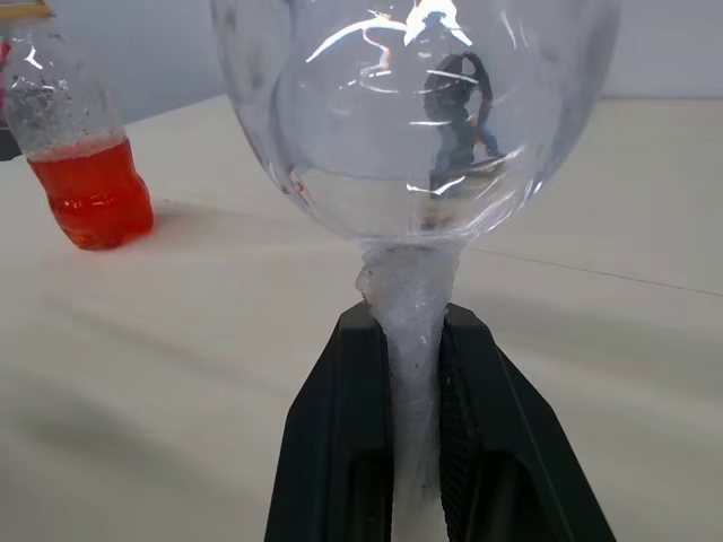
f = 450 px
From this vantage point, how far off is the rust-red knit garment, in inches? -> I don't see any rust-red knit garment in this image.
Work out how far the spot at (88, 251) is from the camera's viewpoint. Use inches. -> 12.4 inches
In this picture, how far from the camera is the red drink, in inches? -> 11.8 inches
